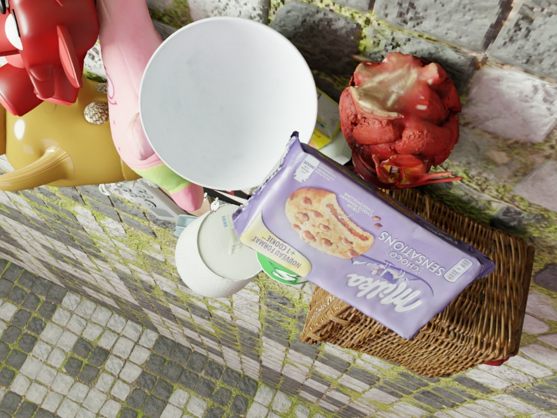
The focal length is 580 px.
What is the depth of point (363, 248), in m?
0.45
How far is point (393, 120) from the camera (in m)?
0.41
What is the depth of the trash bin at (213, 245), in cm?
84.2
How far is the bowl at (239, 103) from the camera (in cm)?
50.1
